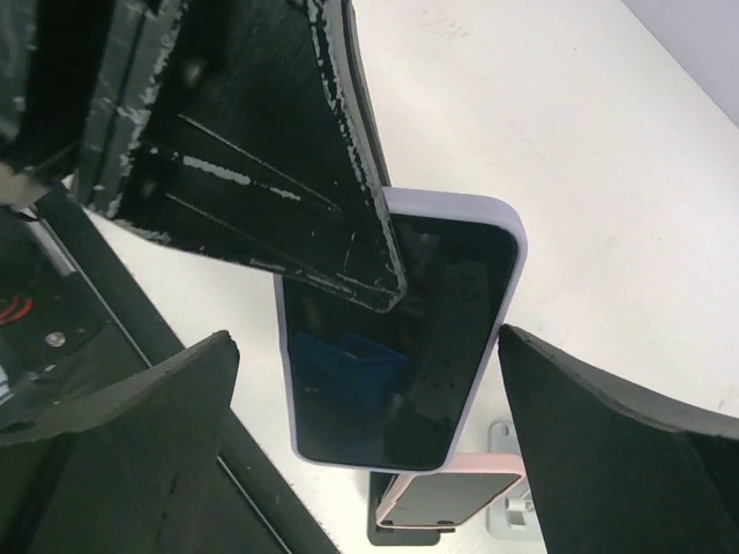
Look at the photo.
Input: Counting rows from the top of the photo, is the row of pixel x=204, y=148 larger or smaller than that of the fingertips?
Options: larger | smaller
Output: smaller
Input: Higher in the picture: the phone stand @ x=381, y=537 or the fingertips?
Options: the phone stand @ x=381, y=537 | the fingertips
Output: the fingertips
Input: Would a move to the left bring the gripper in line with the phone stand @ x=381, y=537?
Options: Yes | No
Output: No
